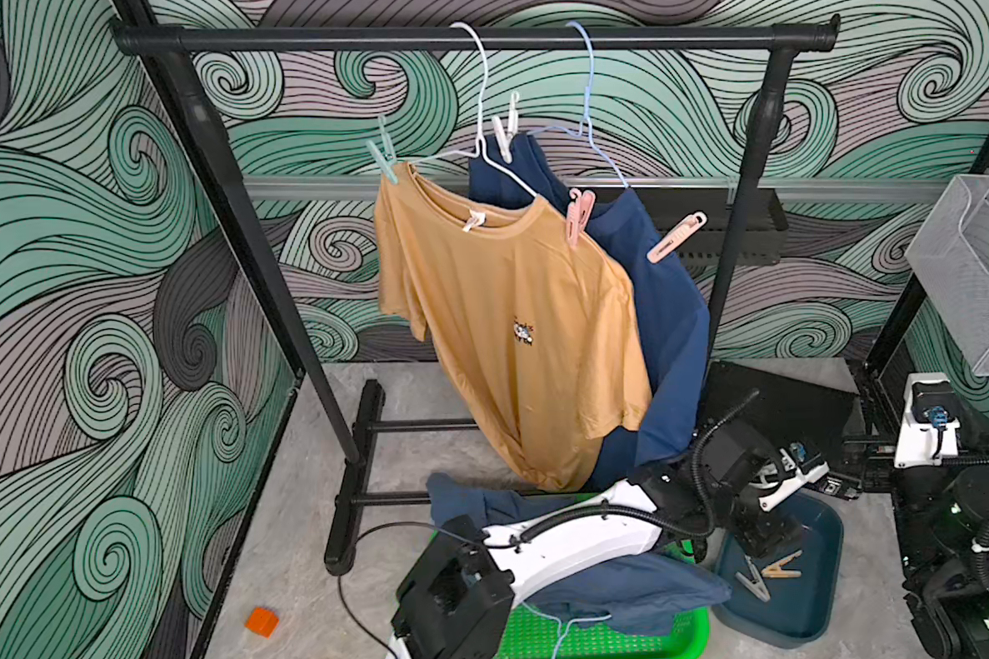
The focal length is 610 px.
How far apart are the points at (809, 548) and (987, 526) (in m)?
0.529
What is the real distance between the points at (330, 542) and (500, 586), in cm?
55.8
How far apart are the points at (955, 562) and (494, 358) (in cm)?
60.5
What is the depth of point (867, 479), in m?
0.620
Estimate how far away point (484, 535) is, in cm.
52.8
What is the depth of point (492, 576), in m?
0.533
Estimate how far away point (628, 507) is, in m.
0.597
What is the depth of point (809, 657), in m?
0.863
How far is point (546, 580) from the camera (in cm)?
55.1
